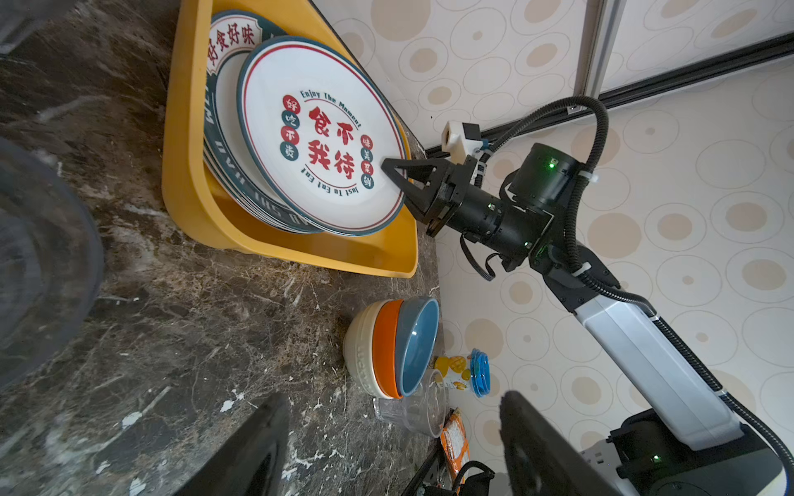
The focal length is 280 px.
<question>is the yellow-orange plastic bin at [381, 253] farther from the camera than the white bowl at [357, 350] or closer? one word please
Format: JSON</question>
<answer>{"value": "farther"}</answer>
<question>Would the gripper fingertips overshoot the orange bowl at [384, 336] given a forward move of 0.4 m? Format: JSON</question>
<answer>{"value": true}</answer>
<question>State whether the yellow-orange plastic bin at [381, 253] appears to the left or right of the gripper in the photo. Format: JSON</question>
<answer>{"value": "left"}</answer>
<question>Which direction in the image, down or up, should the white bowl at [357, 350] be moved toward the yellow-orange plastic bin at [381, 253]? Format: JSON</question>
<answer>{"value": "up"}</answer>
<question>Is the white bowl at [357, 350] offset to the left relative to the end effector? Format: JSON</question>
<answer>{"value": true}</answer>
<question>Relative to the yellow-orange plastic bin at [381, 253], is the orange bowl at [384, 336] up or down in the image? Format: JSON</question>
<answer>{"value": "down"}</answer>
